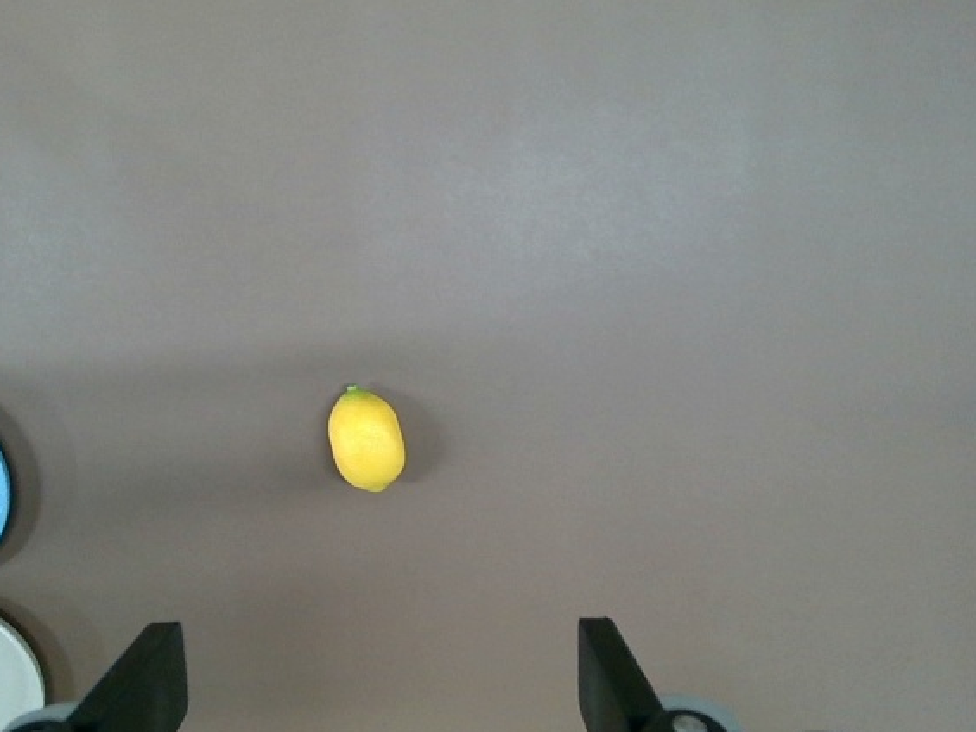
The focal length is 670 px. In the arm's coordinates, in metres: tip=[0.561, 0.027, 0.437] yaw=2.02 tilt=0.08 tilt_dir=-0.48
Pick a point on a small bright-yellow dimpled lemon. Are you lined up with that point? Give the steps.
Small bright-yellow dimpled lemon: pixel (363, 427)
Spot straight below the gripper: (440, 374)
Error right in the picture ≈ -0.062 m
Error up in the picture ≈ -0.036 m
Picture right, in the arm's axes = (cos(yaw), sin(yaw)) = (cos(2.02), sin(2.02)) = (-0.434, 0.901)
Picture up, in the arm's axes = (-sin(yaw), cos(yaw)) = (-0.901, -0.434)
Move = error right × picture right + error up × picture up = -0.062 × (-0.434, 0.901) + (-0.036) × (-0.901, -0.434) = (0.059, -0.040) m
Goal = tip + move = (0.561, 0.027) + (0.059, -0.040) = (0.620, -0.013) m
Distance to move = √(0.059² + (-0.040)²) = 0.071 m
Lined up (within 0.02 m)? 0.071 ≥ 0.02, so no
